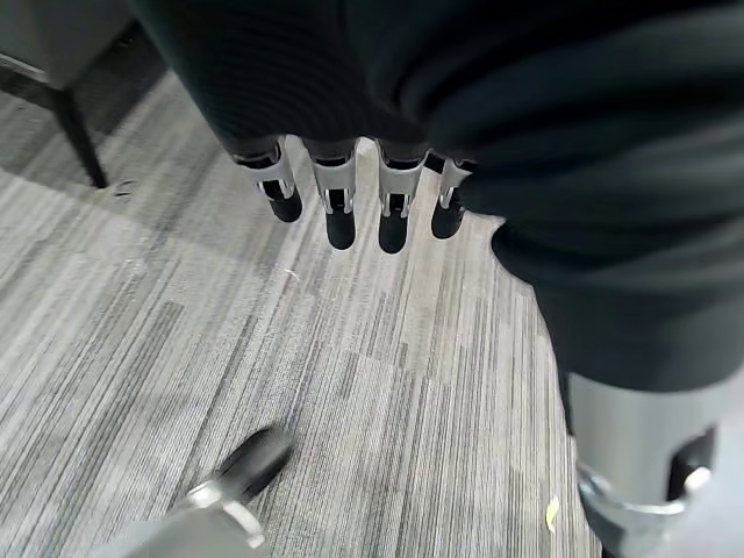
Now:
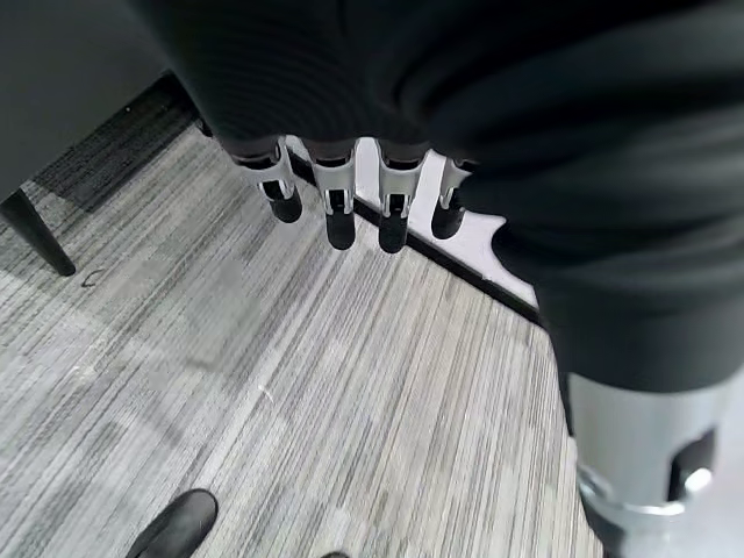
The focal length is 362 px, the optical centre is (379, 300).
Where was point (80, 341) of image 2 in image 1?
[126, 239]
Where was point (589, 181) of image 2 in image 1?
on the gripper
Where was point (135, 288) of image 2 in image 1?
[162, 196]
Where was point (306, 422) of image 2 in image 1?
[330, 297]
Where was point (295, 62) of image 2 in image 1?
on the gripper
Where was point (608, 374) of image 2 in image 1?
on the gripper
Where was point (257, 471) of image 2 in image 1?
[297, 335]
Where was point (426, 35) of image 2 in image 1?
on the gripper
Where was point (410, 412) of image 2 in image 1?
[417, 289]
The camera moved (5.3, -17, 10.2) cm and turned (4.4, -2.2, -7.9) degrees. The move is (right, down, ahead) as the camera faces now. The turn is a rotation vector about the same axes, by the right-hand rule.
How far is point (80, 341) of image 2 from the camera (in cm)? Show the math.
Same point in image 1: (126, 239)
Lens distortion: small
With the camera's turn undone = (126, 239) rotated by (-4.4, 2.2, 7.9) degrees = (158, 237)
Parallax in y = 237 - 341 = -104 px
Pixels from centre = 237 - 300 = -63 px
Depth = (focal length * move down - pixels from centre * move ahead) / parallax = (362 * (-17) - (-63) * 10.2) / (-104) = (-6154 - (-642.6)) / (-104) = -5511.4 / (-104) = 53.0 cm
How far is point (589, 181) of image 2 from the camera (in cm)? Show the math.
Same point in image 1: it moves with the camera, so can't triangulate
Depth by eye: about 4.7 cm
